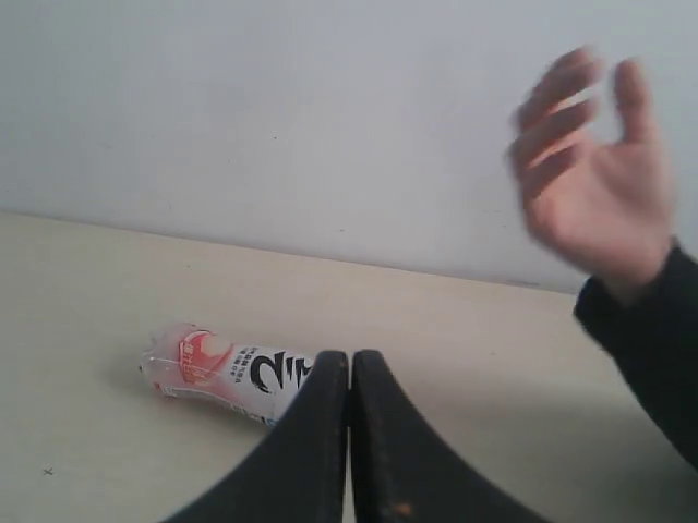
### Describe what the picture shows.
A white cylindrical package with red and black markings lies on a pale tabletop behind a dark gripper, with a person's raised hand on the right and a plain wall behind.

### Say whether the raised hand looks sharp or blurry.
blurry

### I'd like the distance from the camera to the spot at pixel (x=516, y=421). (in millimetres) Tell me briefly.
About 505 millimetres from the camera.

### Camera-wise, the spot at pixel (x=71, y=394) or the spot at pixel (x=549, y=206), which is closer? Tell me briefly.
The spot at pixel (x=549, y=206), it seems.

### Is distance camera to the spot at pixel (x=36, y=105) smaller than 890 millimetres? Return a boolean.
True

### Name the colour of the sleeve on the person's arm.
black

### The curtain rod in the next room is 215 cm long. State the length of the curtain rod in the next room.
215 cm

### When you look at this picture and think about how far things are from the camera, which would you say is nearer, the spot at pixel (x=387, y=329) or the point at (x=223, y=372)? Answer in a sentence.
The point at (x=223, y=372) is closest.

